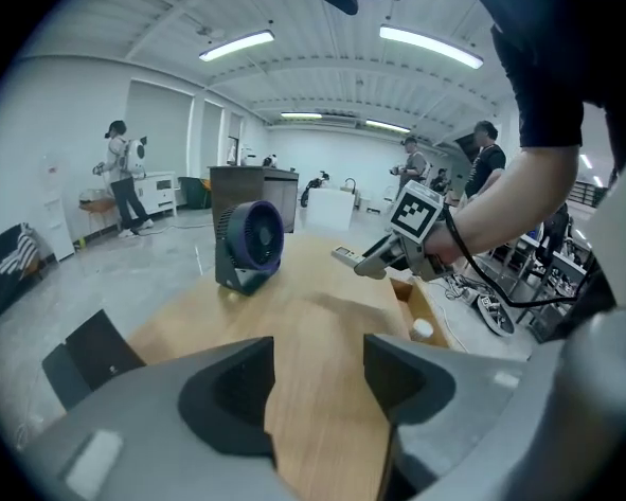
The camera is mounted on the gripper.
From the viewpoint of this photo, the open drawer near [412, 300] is 52cm away.
